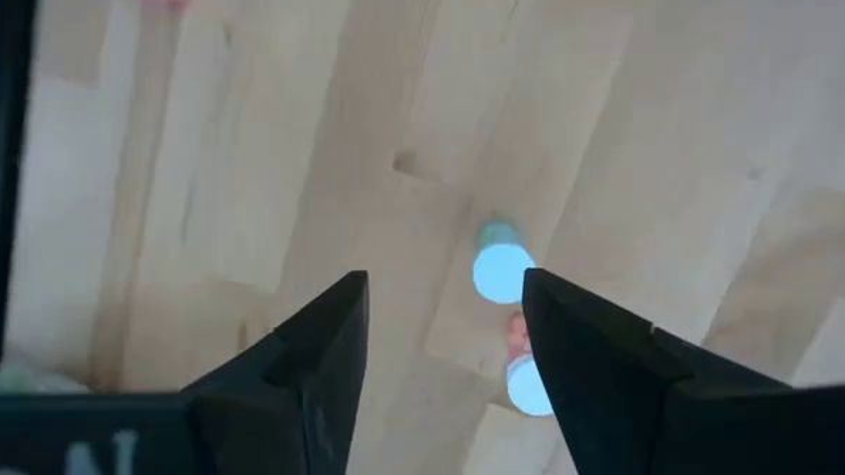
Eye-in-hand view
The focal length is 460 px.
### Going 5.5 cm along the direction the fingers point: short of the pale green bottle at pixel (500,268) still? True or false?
true

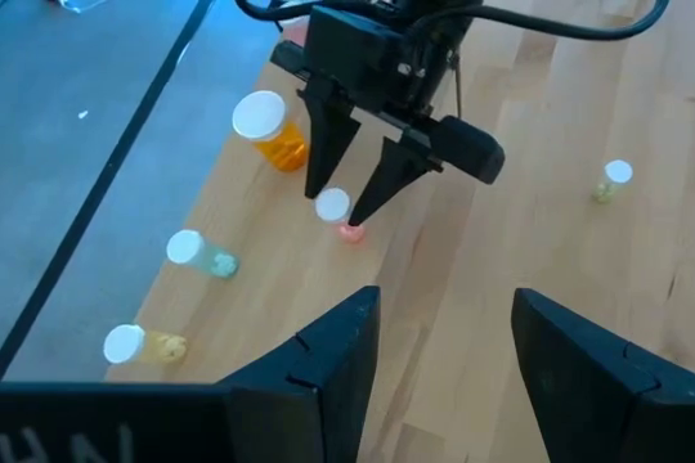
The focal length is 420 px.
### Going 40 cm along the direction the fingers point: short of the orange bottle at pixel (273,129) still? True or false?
false

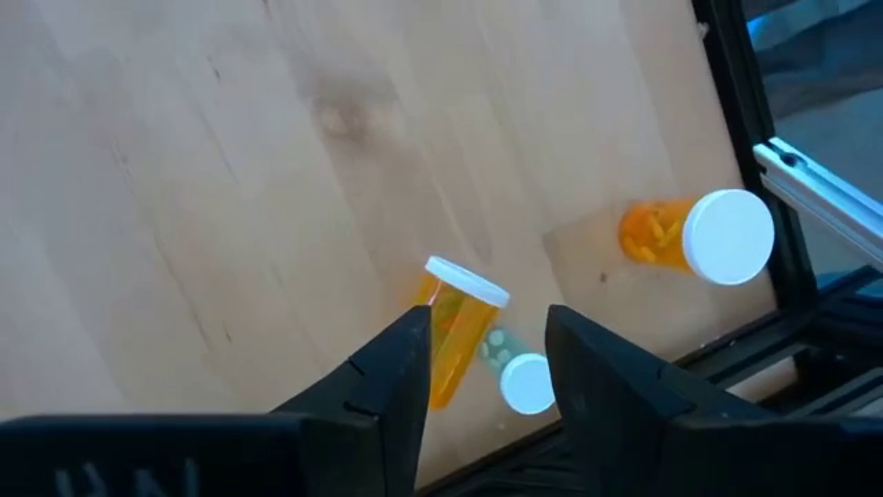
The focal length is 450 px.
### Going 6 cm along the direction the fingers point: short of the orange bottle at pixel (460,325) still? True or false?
true

